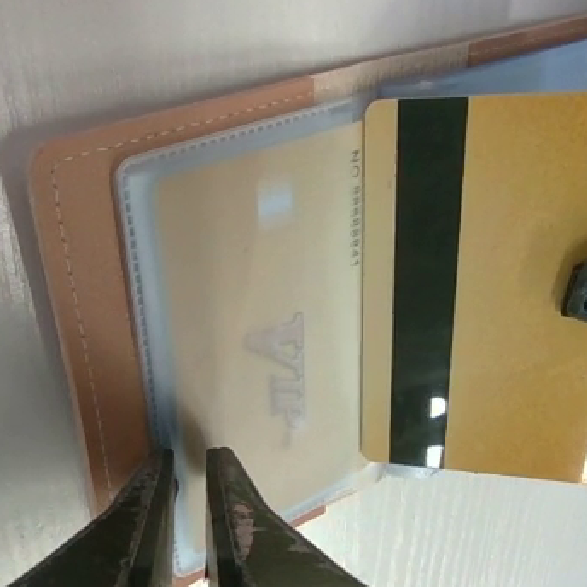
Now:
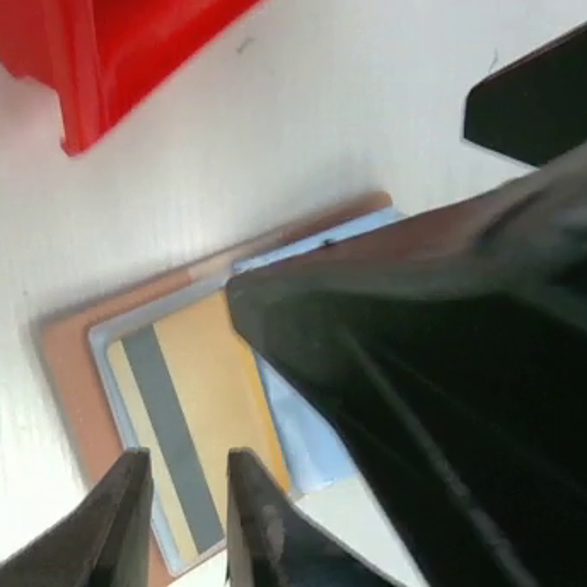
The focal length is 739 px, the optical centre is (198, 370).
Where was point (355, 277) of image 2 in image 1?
moved
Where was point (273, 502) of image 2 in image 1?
on the gripper
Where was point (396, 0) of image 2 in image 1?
out of view
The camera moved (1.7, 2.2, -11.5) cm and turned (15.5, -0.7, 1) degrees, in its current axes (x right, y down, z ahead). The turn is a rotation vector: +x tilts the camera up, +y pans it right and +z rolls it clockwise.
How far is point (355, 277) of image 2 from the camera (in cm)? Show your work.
Same point in image 1: it moved, so can't triangulate
Depth ~ 8.4 cm
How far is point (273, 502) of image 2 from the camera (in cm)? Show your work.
Same point in image 1: it moves with the camera, so can't triangulate
Depth ~ 10.9 cm
